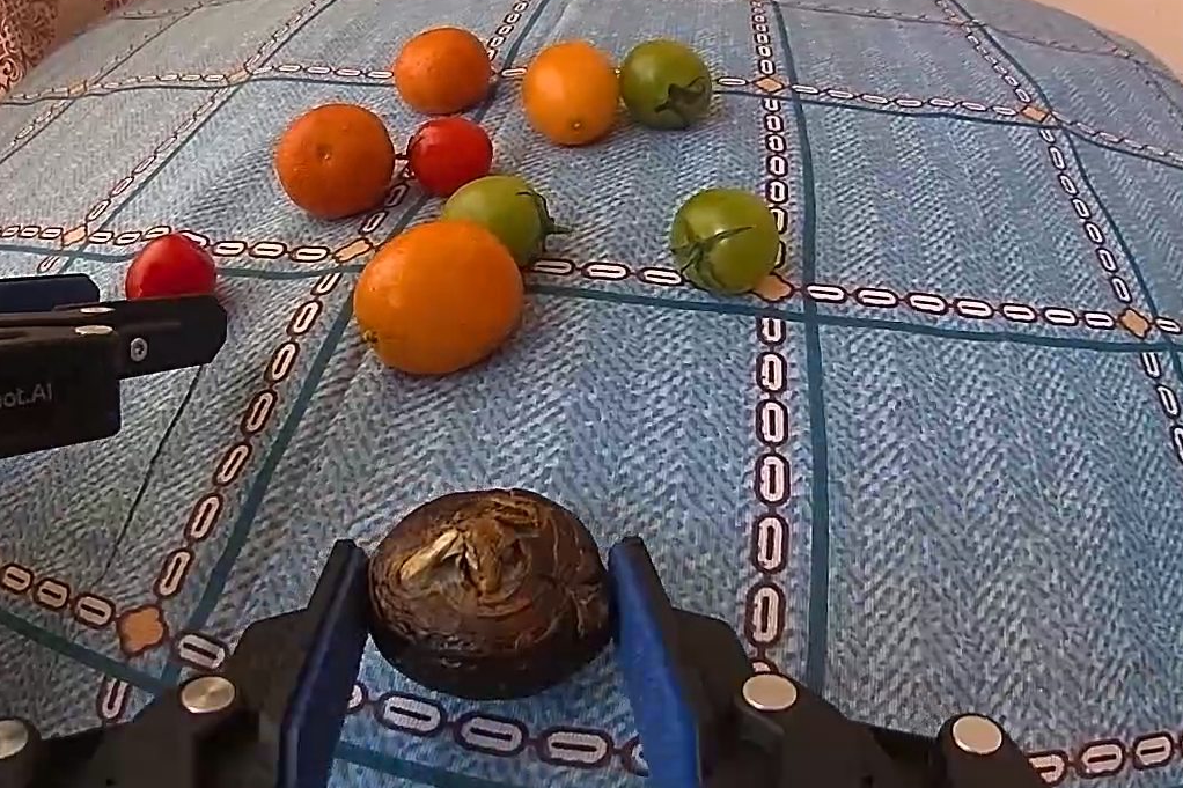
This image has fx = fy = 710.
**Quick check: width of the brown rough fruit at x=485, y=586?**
37 millimeters

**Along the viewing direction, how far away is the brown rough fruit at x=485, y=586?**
104 millimeters

